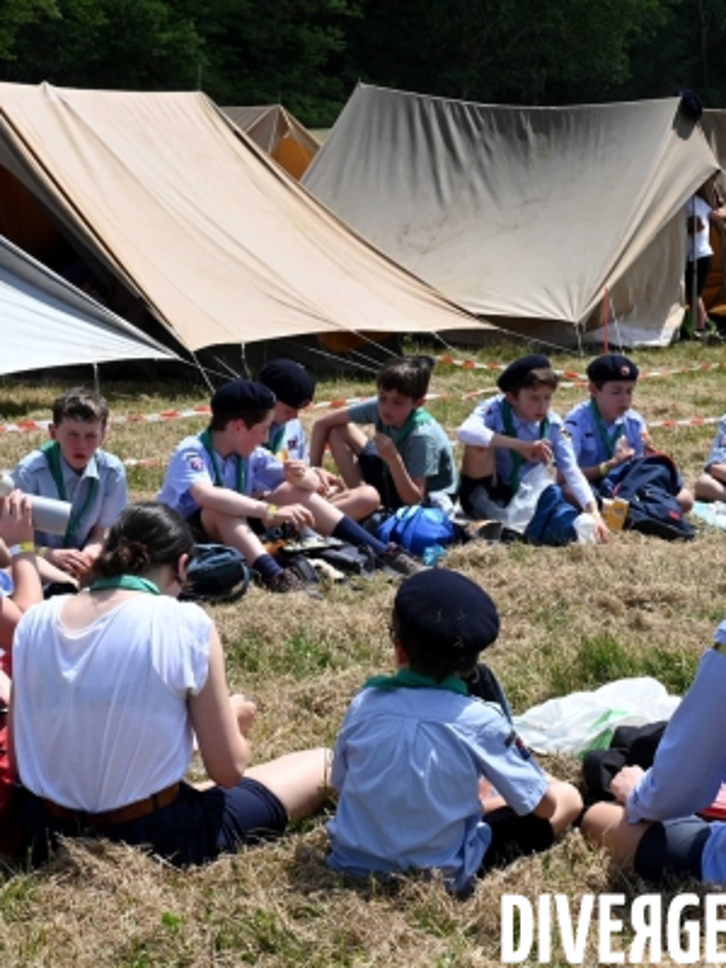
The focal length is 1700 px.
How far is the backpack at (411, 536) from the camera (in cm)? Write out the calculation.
Opposite edges: (388, 513), (450, 544)
Actual span ≈ 28.7 cm
Span in pixels = sqrt((450 - 388)^2 + (544 - 513)^2) = 69 px
Depth = focal length * actual span / span in pixels = 1700 * 28.7 / 69 = 707.1 cm
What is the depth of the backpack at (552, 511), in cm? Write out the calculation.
Opposite edges: (552, 484), (552, 546)
Actual span ≈ 26.5 cm
Span in pixels = 546 - 484 = 62 px
Depth = focal length * actual span / span in pixels = 1700 * 26.5 / 62 = 726.6 cm
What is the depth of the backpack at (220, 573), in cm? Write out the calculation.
Opposite edges: (185, 576), (251, 576)
Actual span ≈ 23.8 cm
Span in pixels = 251 - 185 = 66 px
Depth = focal length * actual span / span in pixels = 1700 * 23.8 / 66 = 613.0 cm
